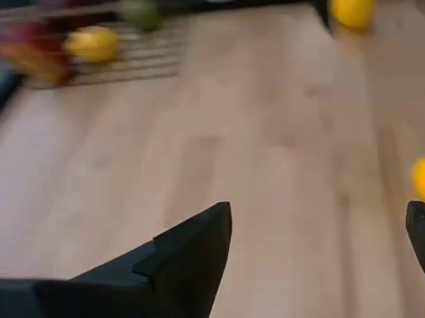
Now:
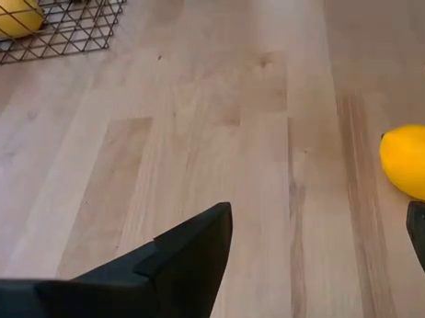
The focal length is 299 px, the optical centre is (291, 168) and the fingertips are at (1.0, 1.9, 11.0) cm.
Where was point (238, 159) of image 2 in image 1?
[294, 175]
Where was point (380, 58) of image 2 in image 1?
[409, 95]
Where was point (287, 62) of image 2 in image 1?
[331, 95]
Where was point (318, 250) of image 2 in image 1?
[363, 253]
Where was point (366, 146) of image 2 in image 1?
[399, 169]
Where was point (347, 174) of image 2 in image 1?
[384, 191]
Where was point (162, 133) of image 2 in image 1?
[229, 150]
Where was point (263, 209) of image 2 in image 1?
[316, 217]
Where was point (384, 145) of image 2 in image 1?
[417, 169]
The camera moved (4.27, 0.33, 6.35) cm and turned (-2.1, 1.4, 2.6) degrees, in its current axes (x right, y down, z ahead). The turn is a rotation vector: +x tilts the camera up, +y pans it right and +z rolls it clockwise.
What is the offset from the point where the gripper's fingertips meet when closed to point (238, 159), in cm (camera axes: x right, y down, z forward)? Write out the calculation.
In image 1: (294, 175)
Lens distortion: small
Without the rotation = (294, 175) rotated by (2.1, -1.4, -2.6) degrees = (287, 164)
Parallax in x = 287 - 238 = 49 px
Pixels from centre = 287 - 291 = -4 px
Depth = (focal length * move right - pixels from centre * move ahead) / parallax = (299 * 4.27 - (-4) * 6.35) / 49 = (1276.73 - (-25.4)) / 49 = 1302.13 / 49 = 26.6 cm
Right of the camera = (x - centre x) * depth / focal length = (238 - 291) * 26.6 / 299 = -4.7 cm
Down from the camera = (y - centre y) * depth / focal length = (159 - 168) * 26.6 / 299 = -0.8 cm
Offset = (right, down, depth) - fingertips = (-4.7, -0.8, 26.6) - (1.0, 1.9, 11.0) = (-5.7, -2.7, 15.6) cm
Would the fingertips close on that exact spot? no
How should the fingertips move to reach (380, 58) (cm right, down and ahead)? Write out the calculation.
In image 1: (409, 95)
Lens distortion: small
Without the rotation = (409, 95) rotated by (2.1, -1.4, -2.6) degrees = (398, 79)
Parallax in y = 79 - 58 = 21 px
Pixels from centre = 79 - 168 = -89 px
Depth = (focal length * move down - pixels from centre * move ahead) / parallax = (299 * 0.33 - (-89) * 6.35) / 21 = (98.67 - (-565.15)) / 21 = 663.82 / 21 = 31.6 cm
Right of the camera ≈ 9.5 cm
Down from the camera ≈ -11.8 cm
Offset = (right, down, depth) - fingertips = (9.5, -11.8, 31.6) - (1.0, 1.9, 11.0) = (8.5, -13.7, 20.6) cm
Would the fingertips close on that exact spot? no
